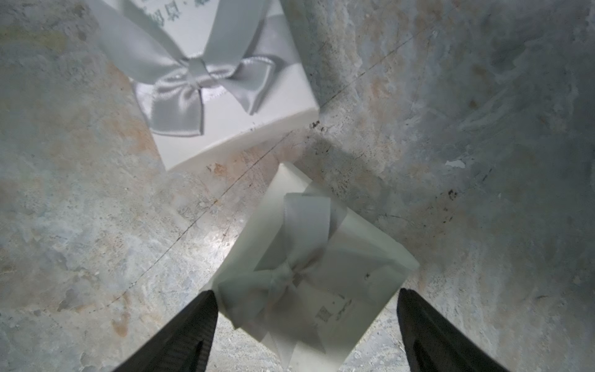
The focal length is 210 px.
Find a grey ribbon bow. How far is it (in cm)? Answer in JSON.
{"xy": [143, 52], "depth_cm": 8.7}
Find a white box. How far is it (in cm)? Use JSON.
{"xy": [337, 338], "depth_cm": 9.2}
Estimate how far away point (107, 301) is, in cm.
13.9
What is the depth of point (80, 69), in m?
0.127
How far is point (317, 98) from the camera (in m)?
0.123
